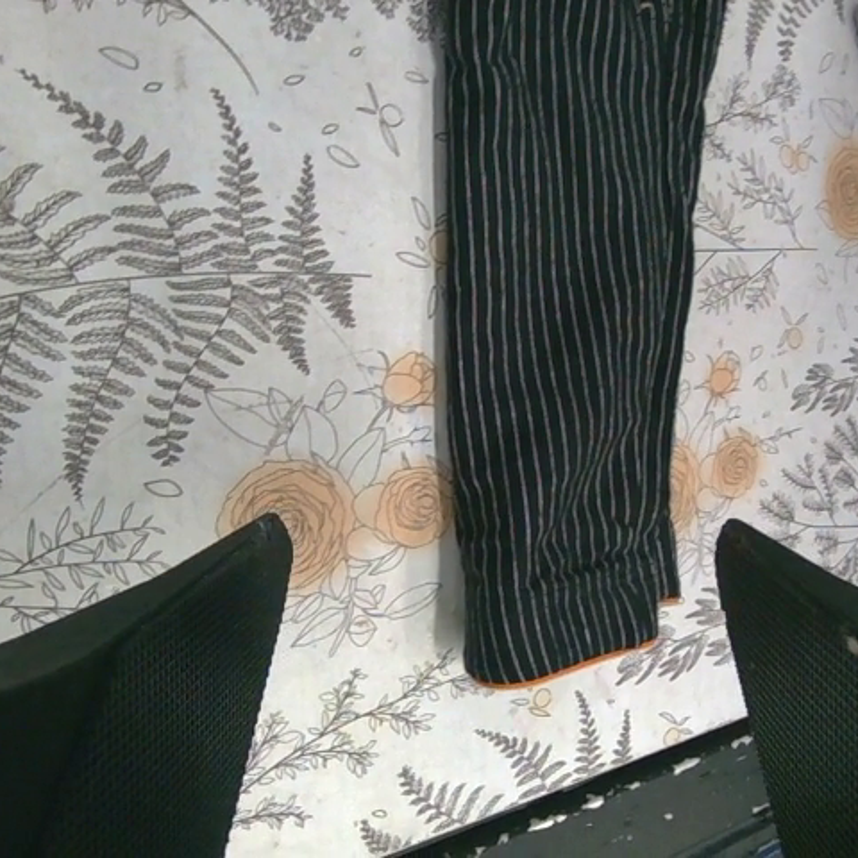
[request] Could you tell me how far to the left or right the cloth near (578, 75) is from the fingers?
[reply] 2.2 centimetres right, more or less.
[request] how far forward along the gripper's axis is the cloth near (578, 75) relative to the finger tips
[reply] 16.3 centimetres ahead.
